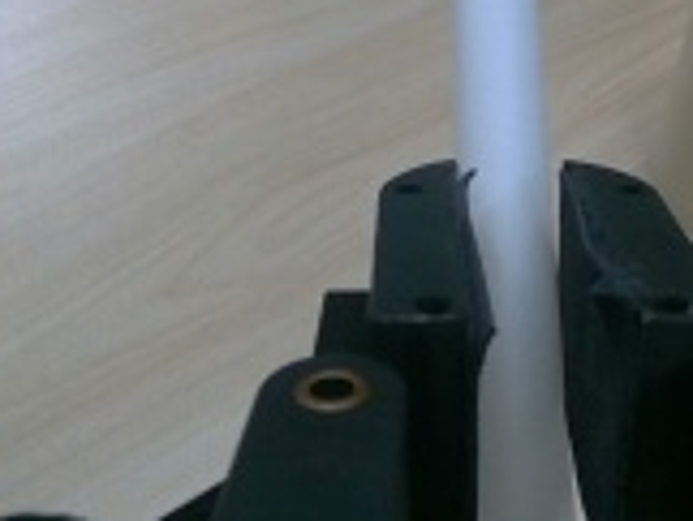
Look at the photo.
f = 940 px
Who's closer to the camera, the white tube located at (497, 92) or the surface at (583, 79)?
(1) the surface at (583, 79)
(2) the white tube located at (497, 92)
(2)
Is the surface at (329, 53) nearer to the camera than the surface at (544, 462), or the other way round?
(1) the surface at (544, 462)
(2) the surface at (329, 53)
(1)
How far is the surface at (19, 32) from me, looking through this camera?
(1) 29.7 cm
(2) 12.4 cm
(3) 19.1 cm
(1)
